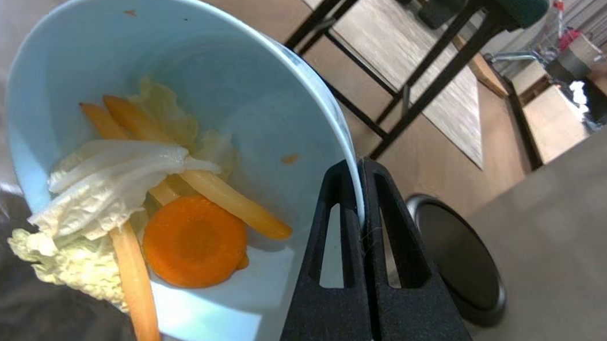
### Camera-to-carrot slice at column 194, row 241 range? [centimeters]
15.5cm

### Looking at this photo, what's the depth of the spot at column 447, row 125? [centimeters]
178.7cm

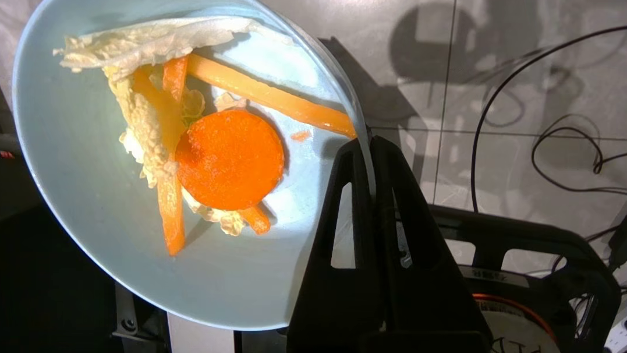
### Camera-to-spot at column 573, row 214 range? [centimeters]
72.4cm

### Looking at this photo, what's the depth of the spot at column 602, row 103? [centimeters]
62.6cm

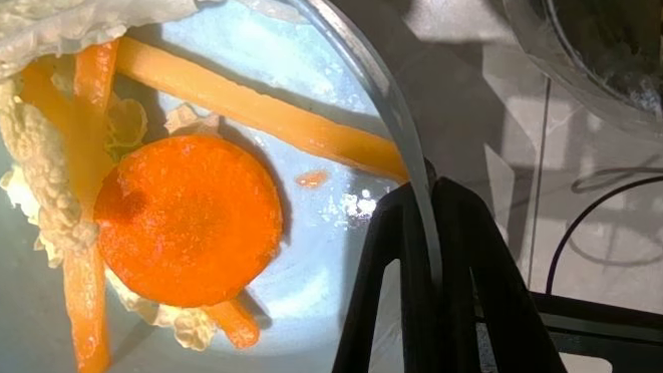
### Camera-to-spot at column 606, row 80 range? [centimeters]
37.8cm

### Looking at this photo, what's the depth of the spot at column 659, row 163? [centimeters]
69.3cm

